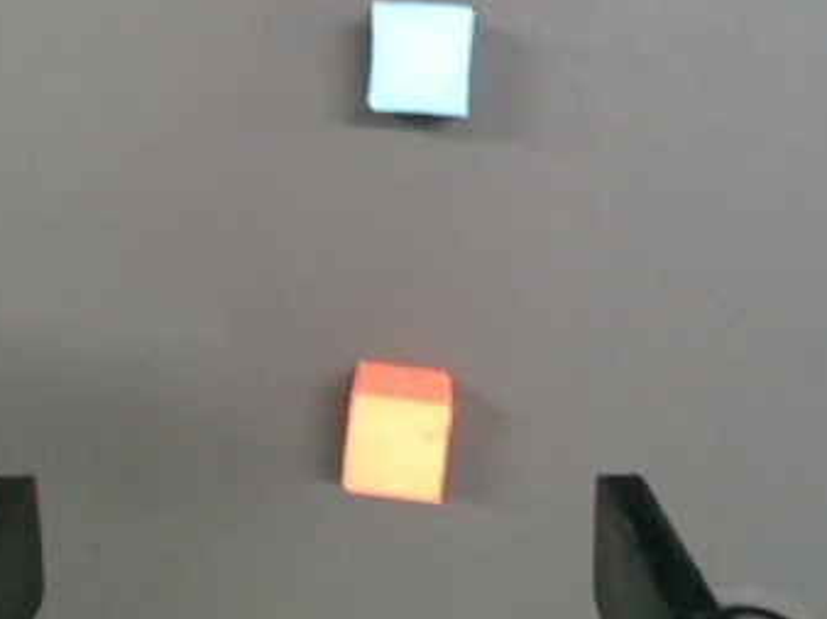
Prompt: With the small pale sky-blue foam-like cube at 422,37 as the fixed target, is the orange block at 400,404 moved down or up in the image?
Response: up

Prompt: Estimate the width of the orange block at 400,404: is it below 3 centimetres? (yes/no)
Response: no

Prompt: Is the small pale sky-blue foam-like cube at 422,37 skinnier than 3 centimetres? (yes/no)
Response: no

